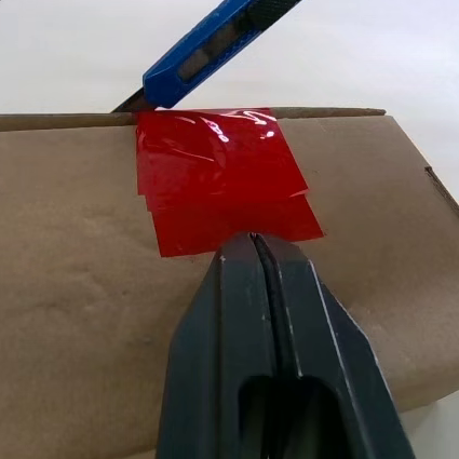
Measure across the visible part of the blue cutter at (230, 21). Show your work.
Physical span ≈ 1.2 cm
Edges: (219, 6), (246, 43)
Span in pixels = √((246 - 219)² + (43 - 6)²) = 46 px
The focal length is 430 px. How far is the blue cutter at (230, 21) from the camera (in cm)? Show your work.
Distance from the camera = focal length × physical span / span in pixels = 430 × 1.2 / 46 = 11.2 cm
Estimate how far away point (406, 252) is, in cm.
11.6
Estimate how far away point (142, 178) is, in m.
0.12
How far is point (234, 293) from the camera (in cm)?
6.7
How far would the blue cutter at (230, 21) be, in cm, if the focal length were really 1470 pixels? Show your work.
Distance from the camera = focal length × physical span / span in pixels = 1470 × 1.2 / 46 = 38.3 cm
